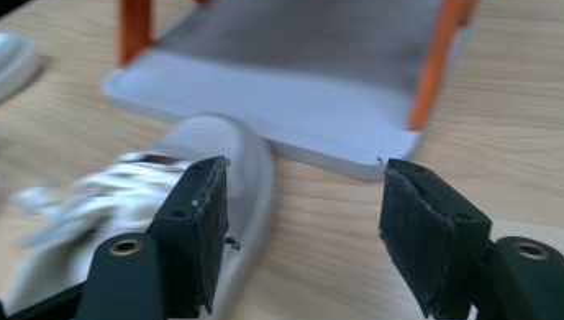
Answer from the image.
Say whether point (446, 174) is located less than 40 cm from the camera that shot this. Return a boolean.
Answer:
True
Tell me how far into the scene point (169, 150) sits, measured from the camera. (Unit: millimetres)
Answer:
The camera is 168 mm from point (169, 150).
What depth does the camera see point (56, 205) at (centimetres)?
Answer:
Close to 21.4 cm.
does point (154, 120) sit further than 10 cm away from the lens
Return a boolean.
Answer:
True
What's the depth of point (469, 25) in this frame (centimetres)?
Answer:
Its depth is about 26.0 cm.
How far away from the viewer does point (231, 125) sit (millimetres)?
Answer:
That's 179 mm.
